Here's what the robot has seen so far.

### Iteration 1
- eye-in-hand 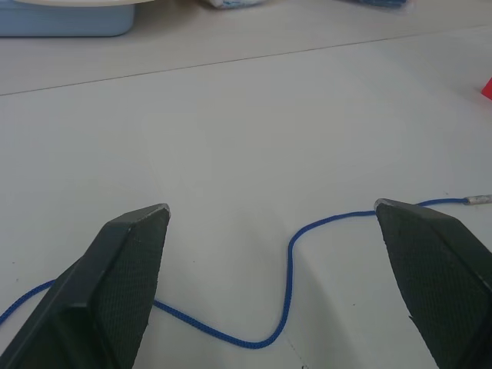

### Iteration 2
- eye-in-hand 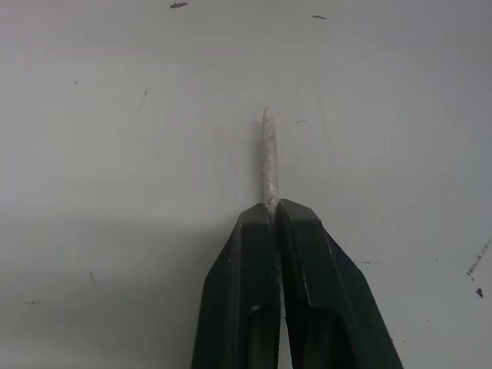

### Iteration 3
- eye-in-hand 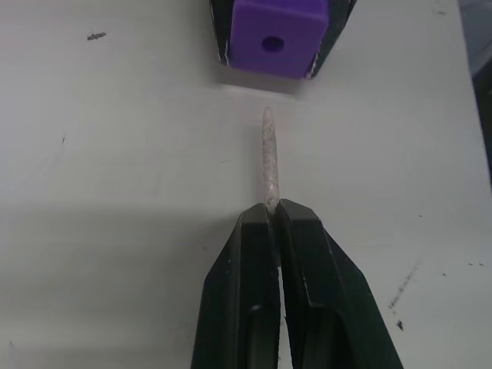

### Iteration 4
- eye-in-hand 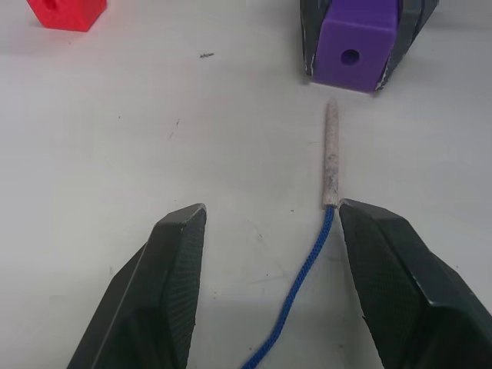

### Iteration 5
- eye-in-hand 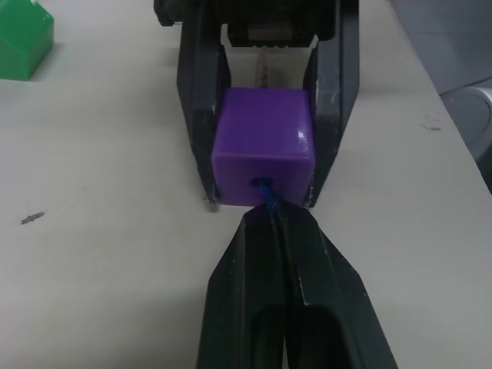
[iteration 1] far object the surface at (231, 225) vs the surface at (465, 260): The surface at (231, 225)
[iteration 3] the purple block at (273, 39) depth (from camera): 0.103 m
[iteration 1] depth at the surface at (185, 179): 0.177 m
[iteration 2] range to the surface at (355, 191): 0.109 m
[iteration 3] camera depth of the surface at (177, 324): 0.097 m
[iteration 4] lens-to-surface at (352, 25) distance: 0.120 m
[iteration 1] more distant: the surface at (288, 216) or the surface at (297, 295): The surface at (288, 216)
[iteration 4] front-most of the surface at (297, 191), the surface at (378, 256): The surface at (378, 256)
